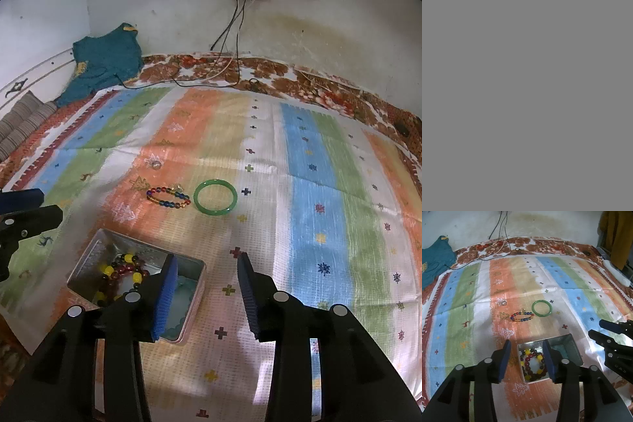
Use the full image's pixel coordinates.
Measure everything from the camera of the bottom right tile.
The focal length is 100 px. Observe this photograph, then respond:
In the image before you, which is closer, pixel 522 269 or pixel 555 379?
pixel 555 379

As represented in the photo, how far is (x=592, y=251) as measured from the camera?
778 millimetres

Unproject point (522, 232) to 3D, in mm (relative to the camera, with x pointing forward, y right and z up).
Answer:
(723, -48, 824)

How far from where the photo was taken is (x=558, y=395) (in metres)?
0.18

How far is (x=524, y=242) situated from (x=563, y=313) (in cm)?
78.0

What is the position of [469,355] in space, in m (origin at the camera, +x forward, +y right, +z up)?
(0.235, -0.167, -0.112)

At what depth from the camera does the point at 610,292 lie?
1.586ft

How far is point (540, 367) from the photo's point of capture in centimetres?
23.6

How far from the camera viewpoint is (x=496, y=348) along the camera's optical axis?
25.5 centimetres

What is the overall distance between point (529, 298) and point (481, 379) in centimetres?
35.0

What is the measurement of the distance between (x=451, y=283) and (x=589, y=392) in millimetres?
662

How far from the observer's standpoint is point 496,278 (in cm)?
44.5

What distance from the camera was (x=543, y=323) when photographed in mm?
324

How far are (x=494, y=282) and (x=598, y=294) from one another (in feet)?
1.81

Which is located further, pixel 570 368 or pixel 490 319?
pixel 490 319

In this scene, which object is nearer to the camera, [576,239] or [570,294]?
[570,294]

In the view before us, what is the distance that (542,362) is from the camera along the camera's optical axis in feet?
0.80

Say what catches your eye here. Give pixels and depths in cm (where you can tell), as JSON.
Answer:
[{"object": "striped cloth", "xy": [581, 301], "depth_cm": 39.6}, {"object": "small ring", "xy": [503, 303]}, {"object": "teal garment", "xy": [435, 259]}, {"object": "yellow-and-dark bead bracelet", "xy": [532, 362]}, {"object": "metal tin", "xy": [572, 340], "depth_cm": 22.6}, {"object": "multicoloured bead bracelet", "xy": [522, 316]}]
